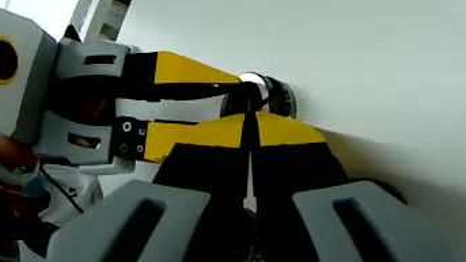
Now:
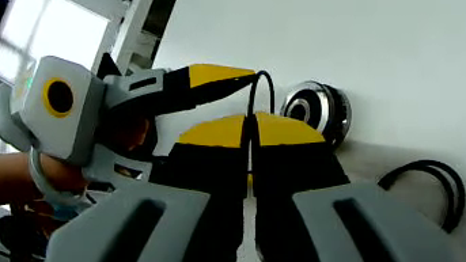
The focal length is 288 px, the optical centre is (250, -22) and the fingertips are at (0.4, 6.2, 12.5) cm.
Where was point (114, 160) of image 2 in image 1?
[67, 129]
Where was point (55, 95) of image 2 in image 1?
out of view
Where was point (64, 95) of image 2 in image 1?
[7, 58]
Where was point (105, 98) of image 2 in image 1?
[56, 66]
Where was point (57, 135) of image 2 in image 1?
out of view
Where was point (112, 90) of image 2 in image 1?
[64, 57]
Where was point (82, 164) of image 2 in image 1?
[31, 142]
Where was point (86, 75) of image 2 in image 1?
[35, 33]
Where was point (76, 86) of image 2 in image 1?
[22, 47]
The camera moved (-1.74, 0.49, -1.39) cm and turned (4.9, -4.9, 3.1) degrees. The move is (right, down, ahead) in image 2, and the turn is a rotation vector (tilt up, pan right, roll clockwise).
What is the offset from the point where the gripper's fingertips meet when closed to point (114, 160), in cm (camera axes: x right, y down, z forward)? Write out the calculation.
In image 1: (67, 129)
Lens distortion: too large to triangulate
Estimated depth ≈ 15.4 cm
Right of the camera ≈ -9.4 cm
Down from the camera ≈ 12.7 cm
Offset = (right, down, depth) - fingertips = (-9.4, 12.7, 15.4) - (0.4, 6.2, 12.5) = (-9.8, 6.5, 2.9) cm
Between the fingers? no
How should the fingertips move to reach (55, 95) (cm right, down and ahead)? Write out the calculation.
In image 1: out of view, so can't triangulate
Estimated depth ≈ 14.9 cm
Right of the camera ≈ -13.1 cm
Down from the camera ≈ 7.9 cm
Offset = (right, down, depth) - fingertips = (-13.1, 7.9, 14.9) - (0.4, 6.2, 12.5) = (-13.5, 1.7, 2.4) cm
Between the fingers? no
